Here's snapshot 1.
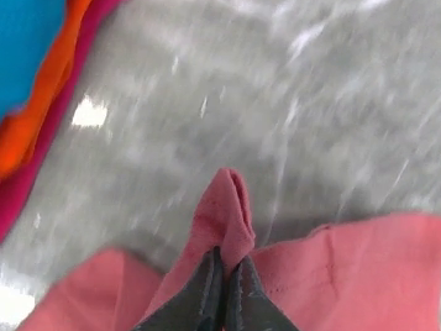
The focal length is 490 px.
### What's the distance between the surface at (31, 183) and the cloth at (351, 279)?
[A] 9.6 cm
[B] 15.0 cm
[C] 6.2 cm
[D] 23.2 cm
B

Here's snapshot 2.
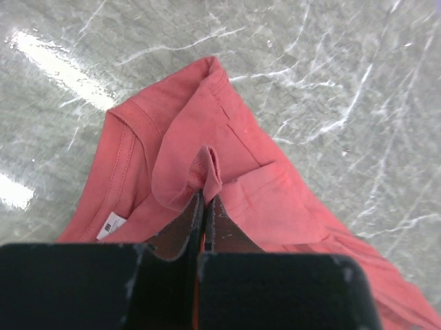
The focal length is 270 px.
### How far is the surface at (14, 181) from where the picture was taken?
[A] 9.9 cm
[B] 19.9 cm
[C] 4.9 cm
B

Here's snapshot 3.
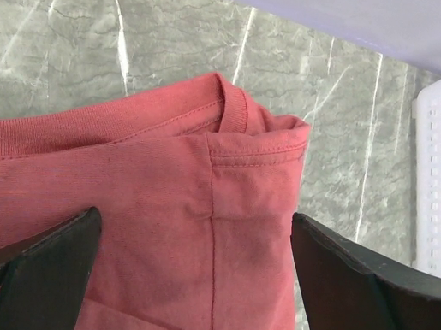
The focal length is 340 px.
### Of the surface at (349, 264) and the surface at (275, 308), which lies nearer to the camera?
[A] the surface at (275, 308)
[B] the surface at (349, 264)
B

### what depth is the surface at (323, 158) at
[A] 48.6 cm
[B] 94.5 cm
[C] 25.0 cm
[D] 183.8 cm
C

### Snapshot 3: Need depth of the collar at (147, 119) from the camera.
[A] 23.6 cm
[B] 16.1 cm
B

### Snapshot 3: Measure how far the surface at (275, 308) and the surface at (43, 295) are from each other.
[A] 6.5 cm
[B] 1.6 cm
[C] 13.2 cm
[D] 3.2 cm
C

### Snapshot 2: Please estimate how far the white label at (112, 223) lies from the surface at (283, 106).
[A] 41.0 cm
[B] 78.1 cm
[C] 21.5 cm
C

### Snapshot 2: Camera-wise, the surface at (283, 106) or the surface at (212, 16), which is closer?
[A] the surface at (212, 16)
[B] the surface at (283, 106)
A

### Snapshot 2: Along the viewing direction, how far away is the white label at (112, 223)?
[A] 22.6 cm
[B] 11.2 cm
A

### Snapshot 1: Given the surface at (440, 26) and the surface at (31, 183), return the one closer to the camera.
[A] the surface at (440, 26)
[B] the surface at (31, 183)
B

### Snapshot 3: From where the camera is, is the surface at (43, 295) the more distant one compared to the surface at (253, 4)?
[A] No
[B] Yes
A

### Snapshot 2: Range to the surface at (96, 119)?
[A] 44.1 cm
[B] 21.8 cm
B

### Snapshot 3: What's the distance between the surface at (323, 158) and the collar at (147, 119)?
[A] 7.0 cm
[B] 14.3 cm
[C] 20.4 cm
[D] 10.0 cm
B

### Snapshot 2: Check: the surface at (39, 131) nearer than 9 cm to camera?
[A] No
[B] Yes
A

